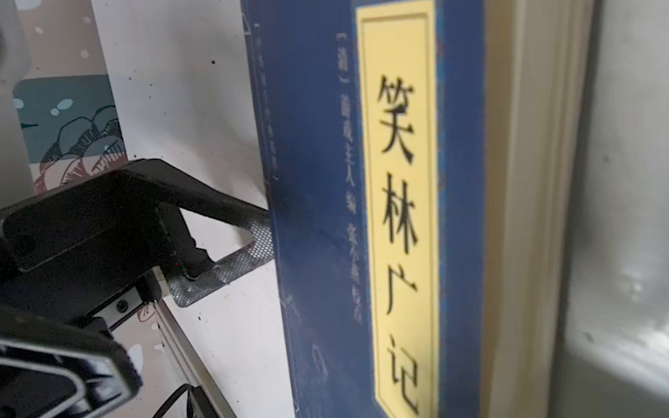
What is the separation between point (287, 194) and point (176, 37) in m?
0.16

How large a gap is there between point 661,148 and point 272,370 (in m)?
0.24

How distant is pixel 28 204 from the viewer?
19.5 centimetres

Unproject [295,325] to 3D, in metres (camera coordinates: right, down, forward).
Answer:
(-0.014, 0.043, 0.187)

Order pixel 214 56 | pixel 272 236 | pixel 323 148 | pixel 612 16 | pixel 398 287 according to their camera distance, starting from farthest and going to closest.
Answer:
1. pixel 214 56
2. pixel 272 236
3. pixel 323 148
4. pixel 398 287
5. pixel 612 16

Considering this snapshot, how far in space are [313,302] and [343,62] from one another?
0.08 meters

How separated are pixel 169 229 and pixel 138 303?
4.2cm

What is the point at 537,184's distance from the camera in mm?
69

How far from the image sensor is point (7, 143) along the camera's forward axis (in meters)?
0.20

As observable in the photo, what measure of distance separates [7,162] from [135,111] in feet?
0.87

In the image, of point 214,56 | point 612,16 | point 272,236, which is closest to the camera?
point 612,16

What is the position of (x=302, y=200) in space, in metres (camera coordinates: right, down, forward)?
(-0.009, -0.002, 0.151)

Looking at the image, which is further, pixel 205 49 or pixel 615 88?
pixel 205 49

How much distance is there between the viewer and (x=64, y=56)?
0.59 m

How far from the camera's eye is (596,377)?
80 mm

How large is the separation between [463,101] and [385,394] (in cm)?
7.6

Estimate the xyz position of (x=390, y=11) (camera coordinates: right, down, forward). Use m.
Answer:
(0.011, -0.034, 0.085)

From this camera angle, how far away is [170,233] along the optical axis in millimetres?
229

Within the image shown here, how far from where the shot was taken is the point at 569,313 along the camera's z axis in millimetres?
83

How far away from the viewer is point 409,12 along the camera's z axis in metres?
0.08

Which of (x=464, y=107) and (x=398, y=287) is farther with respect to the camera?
(x=398, y=287)

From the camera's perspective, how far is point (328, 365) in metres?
0.15

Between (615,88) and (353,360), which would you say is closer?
(615,88)
